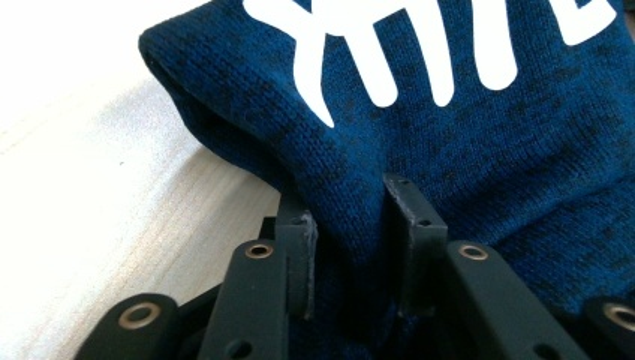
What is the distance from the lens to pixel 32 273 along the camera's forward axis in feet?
0.28

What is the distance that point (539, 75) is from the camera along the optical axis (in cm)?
11.7

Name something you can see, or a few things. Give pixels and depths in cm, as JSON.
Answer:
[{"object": "cloth", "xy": [485, 150], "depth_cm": 11.2}]

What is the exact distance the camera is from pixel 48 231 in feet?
0.29

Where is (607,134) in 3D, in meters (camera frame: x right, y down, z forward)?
(0.102, -0.016, 0.113)

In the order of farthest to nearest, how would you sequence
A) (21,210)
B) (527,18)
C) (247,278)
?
(527,18) → (21,210) → (247,278)

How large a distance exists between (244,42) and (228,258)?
6.5 centimetres

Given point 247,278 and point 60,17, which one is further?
point 60,17

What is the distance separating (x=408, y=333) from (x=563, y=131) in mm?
90

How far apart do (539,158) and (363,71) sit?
0.231 ft

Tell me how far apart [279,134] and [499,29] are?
0.09 metres

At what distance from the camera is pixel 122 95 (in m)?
0.11

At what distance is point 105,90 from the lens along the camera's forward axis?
10.5 cm

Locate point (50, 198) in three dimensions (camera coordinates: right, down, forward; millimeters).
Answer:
(-77, 5, 92)

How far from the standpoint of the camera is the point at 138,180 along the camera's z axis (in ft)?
0.33

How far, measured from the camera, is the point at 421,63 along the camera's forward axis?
104 mm

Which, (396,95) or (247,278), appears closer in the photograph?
(247,278)

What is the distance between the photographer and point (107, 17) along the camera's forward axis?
0.11 m
